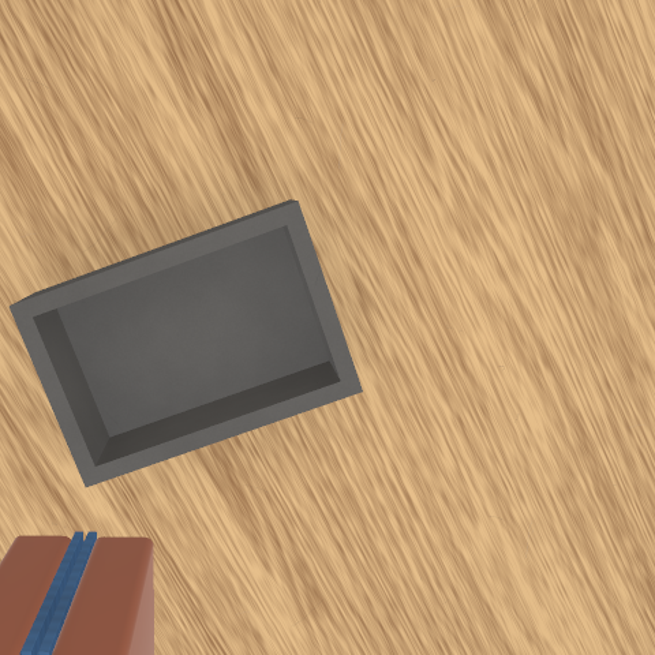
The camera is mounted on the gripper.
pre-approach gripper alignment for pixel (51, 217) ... left 5.3 cm and up 4.3 cm
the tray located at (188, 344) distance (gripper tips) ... 20.1 cm
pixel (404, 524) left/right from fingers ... right 9.3 cm
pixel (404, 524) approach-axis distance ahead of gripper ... 20.3 cm
